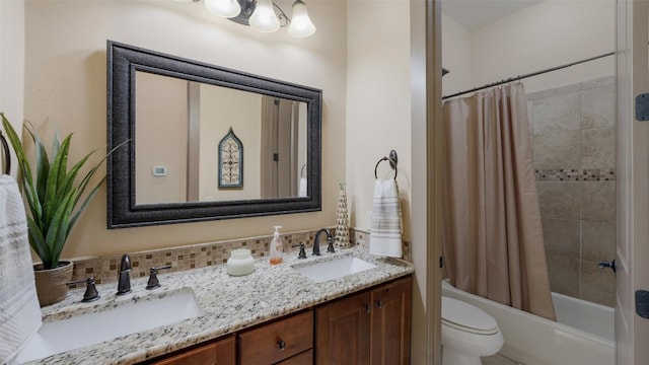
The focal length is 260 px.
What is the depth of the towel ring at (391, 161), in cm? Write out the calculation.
Endpoints: (393, 149), (394, 180)
Actual size ≈ 17.8 cm
Size in the image = √((394 - 393)² + (180 - 149)²) = 31 px
Distance from the camera = focal length · actual size / size in the image = 260 · 17.8 / 31 = 149.3 cm
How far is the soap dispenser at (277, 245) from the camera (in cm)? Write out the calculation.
Endpoints: (276, 225), (276, 265)
Actual size ≈ 21.2 cm
Size in the image = 265 - 225 = 40 px
Distance from the camera = focal length · actual size / size in the image = 260 · 21.2 / 40 = 137.8 cm
